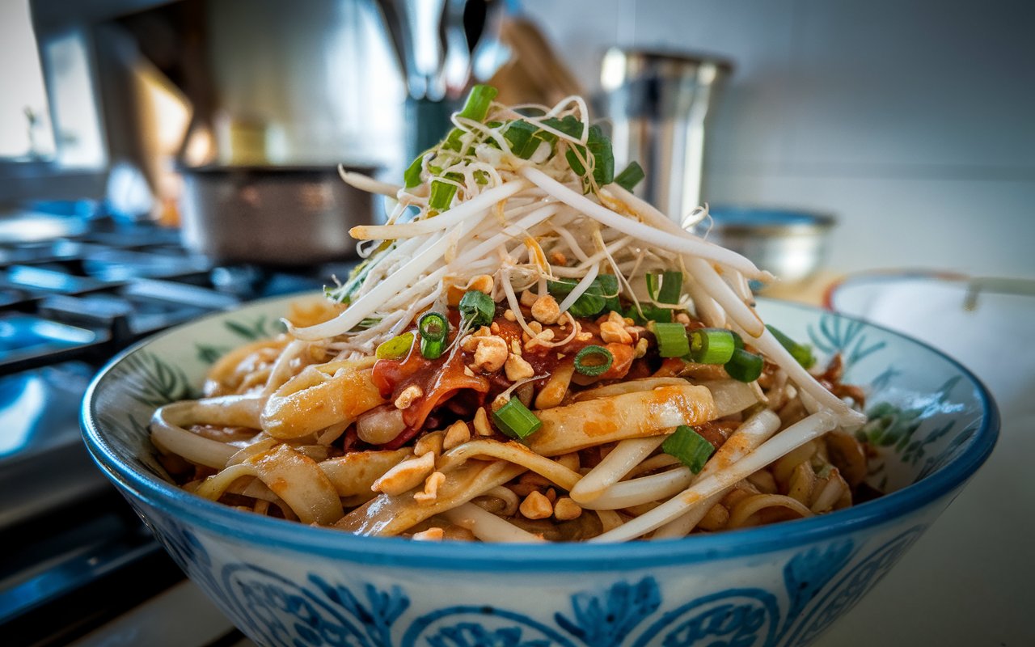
**open gripper how much for the flat rice noodle at (620,417)? Use a full sentence.**
The width across the flat rice noodle at (620,417) works out to 0.4 inches.

**Which object, the stir-fried noodle dish at (524,365) or the crushed peanut at (405,475), has the longer longest side? Use a full sentence.**
When sizing up the stir-fried noodle dish at (524,365) and the crushed peanut at (405,475), the larger one is the stir-fried noodle dish.

**To pick up the crushed peanut at (405,475), how wide is it across? Use a full sentence.**
The real width of the crushed peanut at (405,475) is roughly 0.2 inches.

**Say the depth of the crushed peanut at (405,475). Use a full sentence.**
The depth of the crushed peanut at (405,475) is 6.2 inches.

